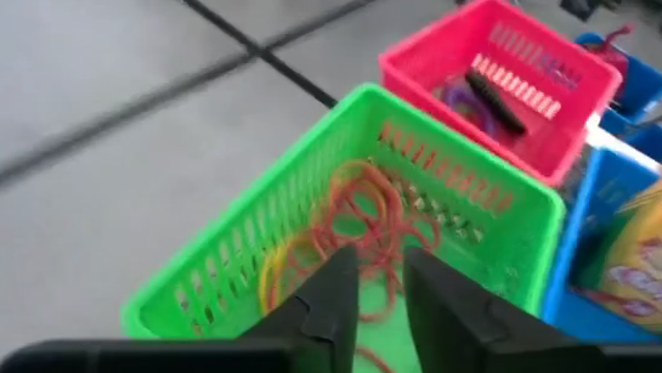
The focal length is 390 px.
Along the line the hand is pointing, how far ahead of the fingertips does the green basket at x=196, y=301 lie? 2.5 centimeters
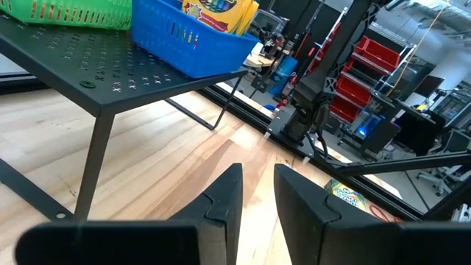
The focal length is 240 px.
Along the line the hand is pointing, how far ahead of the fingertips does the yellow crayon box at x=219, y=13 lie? 22.4 centimeters
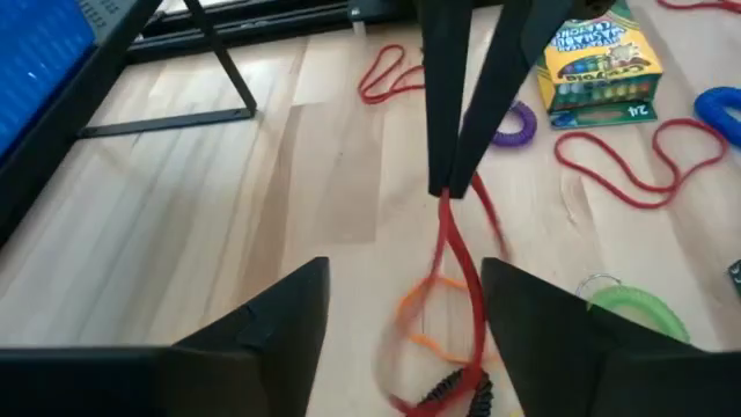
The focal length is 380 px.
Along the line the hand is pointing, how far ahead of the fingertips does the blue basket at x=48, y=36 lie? 9.0 centimeters
